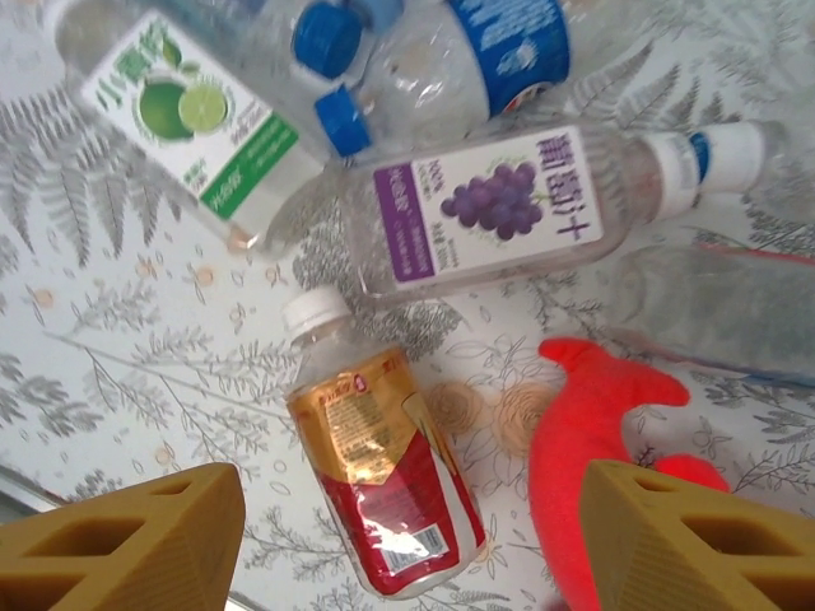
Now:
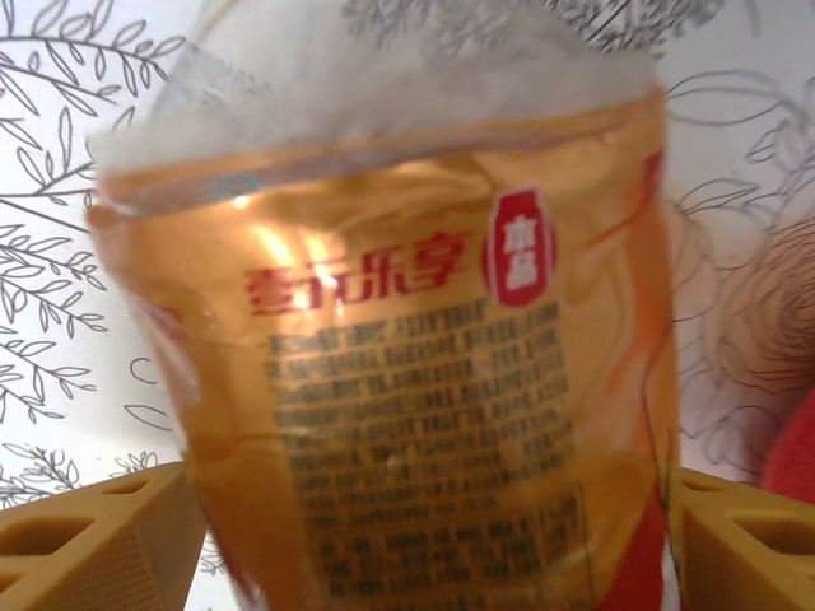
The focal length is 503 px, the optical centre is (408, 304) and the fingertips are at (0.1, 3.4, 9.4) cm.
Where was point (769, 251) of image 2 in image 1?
[506, 398]
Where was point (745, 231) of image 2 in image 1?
[493, 391]
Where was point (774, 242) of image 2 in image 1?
[507, 394]
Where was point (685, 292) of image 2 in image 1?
[480, 416]
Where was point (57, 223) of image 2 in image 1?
[257, 410]
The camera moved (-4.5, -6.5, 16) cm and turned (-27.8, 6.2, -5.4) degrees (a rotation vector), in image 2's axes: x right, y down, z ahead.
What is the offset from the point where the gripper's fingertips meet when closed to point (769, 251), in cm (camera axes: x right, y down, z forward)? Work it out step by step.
Same point in image 1: (506, 398)
Lens distortion: small
Corrected for the turn = (506, 398) rotated by (27.8, -6.2, 5.4) degrees = (454, 155)
Shift in x = 454 − 769 = -315 px
Pixels from centre = 454 − 408 = 46 px
Depth = (focal length × move right − pixels from centre × move ahead) ÷ shift = (503 × (-4.5) − 46 × 16) ÷ (-315) = (-2263.5 − 736) ÷ (-315) = -2999.5 ÷ (-315) = 9.5 cm
Right of the camera = (x − centre x) × depth ÷ focal length = (769 − 408) × 9.5 ÷ 503 = 6.8 cm
Down from the camera = (y − centre y) × depth ÷ focal length = (251 − 304) × 9.5 ÷ 503 = -1.0 cm
From the fingertips = (right, down, depth) − fingertips = (6.8, -1.0, 9.5) − (0.1, 3.4, 9.4) = (6.7, -4.4, 0.1) cm
Between the fingers? no
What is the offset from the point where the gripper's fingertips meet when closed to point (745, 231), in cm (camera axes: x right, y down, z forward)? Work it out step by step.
Same point in image 1: (493, 391)
Lens distortion: small
Corrected for the turn = (493, 391) rotated by (27.8, -6.2, 5.4) degrees = (442, 147)
Shift in x = 442 − 745 = -303 px
Pixels from centre = 442 − 408 = 34 px
Depth = (focal length × move right − pixels from centre × move ahead) ÷ shift = (503 × (-4.5) − 34 × 16) ÷ (-303) = (-2263.5 − 544) ÷ (-303) = -2807.5 ÷ (-303) = 9.3 cm
Right of the camera = (x − centre x) × depth ÷ focal length = (745 − 408) × 9.3 ÷ 503 = 6.2 cm
Down from the camera = (y − centre y) × depth ÷ focal length = (231 − 304) × 9.3 ÷ 503 = -1.3 cm
From the fingertips = (right, down, depth) − fingertips = (6.2, -1.3, 9.3) − (0.1, 3.4, 9.4) = (6.1, -4.7, -0.1) cm
Between the fingers? no
